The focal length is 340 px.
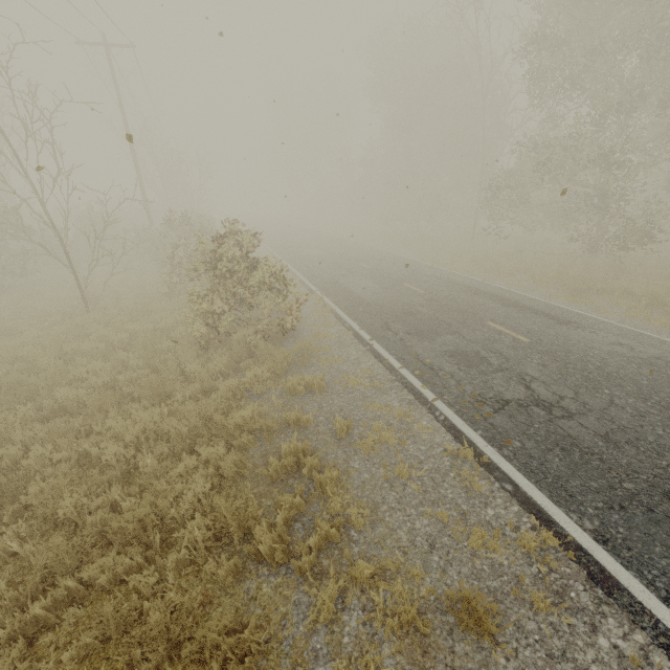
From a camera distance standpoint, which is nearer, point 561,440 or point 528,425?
point 561,440

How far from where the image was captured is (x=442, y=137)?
81.6 feet

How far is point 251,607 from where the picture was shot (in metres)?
3.63

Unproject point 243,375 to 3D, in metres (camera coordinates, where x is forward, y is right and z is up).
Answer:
(8.16, -2.23, -0.98)

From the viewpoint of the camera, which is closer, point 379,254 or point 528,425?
point 528,425

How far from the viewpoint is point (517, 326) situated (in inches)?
381

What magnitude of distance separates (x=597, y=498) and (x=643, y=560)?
79 cm

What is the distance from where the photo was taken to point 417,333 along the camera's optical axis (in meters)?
9.51

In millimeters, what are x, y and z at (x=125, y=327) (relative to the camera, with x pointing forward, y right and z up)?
(10242, -6417, 240)

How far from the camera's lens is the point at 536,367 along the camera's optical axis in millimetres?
7434

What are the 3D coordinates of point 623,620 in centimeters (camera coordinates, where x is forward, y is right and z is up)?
(330, 284, -281)

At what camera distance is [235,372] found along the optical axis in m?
8.39

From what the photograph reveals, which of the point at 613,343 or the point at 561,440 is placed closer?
the point at 561,440

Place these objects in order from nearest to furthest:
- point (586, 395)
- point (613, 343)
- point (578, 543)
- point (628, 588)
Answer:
point (628, 588) → point (578, 543) → point (586, 395) → point (613, 343)

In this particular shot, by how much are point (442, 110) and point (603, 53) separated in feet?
46.5

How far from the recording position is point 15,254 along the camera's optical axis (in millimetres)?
14977

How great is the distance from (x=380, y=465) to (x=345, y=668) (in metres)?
2.52

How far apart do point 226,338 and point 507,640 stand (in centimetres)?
913

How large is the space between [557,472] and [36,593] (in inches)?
263

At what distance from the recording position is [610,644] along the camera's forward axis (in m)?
3.16

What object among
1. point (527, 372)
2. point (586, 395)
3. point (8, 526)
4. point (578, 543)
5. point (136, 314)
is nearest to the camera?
point (578, 543)

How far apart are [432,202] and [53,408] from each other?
27.4 m
